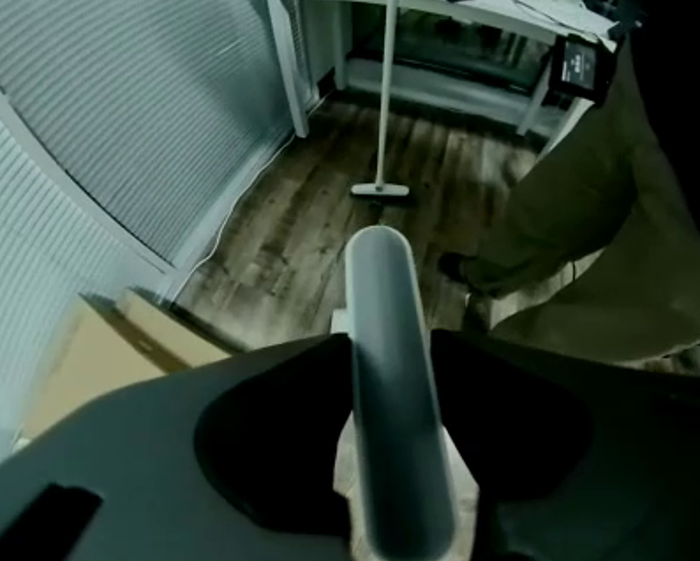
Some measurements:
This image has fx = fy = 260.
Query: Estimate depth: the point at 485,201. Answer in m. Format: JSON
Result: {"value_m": 1.000}
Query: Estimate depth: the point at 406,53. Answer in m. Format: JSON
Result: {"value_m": 1.295}
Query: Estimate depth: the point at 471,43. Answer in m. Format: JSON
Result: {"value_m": 1.243}
